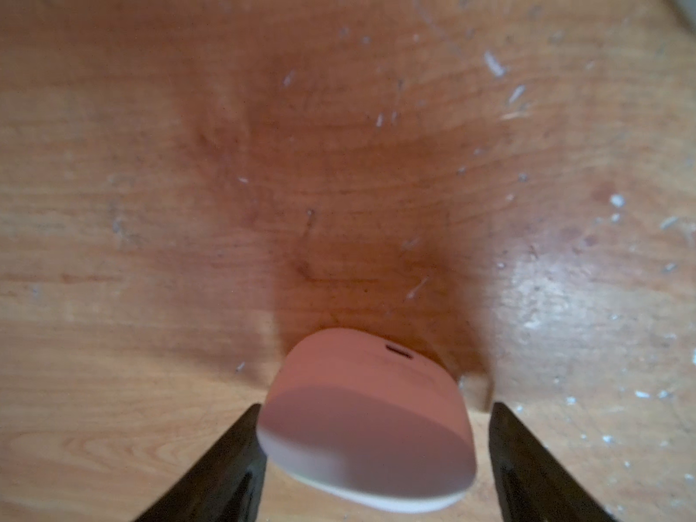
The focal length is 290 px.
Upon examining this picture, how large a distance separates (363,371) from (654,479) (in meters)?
0.119

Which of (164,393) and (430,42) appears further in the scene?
(164,393)

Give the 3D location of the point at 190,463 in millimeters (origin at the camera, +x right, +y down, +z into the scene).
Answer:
(-67, 82, 137)

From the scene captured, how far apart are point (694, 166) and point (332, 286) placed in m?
0.090

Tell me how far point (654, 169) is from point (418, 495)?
90mm

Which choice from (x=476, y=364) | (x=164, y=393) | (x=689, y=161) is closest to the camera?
(x=689, y=161)

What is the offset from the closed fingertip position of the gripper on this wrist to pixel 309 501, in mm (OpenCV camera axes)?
(-26, 53, 40)

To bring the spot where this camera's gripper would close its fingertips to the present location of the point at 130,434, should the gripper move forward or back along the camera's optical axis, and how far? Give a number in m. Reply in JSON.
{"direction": "forward", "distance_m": 0.038}

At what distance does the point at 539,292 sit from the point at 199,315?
0.337 ft

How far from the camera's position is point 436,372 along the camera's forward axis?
86mm

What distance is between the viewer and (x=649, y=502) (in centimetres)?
10.4

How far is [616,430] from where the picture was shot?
92 millimetres

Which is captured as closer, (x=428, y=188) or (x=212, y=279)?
(x=428, y=188)

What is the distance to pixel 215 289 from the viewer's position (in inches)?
3.69

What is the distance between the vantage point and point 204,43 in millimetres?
65

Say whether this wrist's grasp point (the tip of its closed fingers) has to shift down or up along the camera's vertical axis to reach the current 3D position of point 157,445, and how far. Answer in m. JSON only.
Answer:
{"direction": "down", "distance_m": 0.025}

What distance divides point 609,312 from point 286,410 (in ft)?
0.296

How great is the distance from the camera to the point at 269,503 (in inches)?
5.57

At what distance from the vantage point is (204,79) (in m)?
0.069

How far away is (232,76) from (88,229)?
6.3 cm

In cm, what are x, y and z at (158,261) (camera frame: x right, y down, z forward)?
(-5.6, 0.0, 9.3)

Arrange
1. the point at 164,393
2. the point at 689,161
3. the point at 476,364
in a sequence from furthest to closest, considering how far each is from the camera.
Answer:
the point at 164,393 → the point at 476,364 → the point at 689,161

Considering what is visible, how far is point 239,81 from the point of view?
67 mm

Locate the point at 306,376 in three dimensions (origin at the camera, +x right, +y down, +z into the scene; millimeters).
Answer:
(-11, 28, 80)

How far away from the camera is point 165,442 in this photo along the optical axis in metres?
0.132

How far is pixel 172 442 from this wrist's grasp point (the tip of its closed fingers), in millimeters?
92
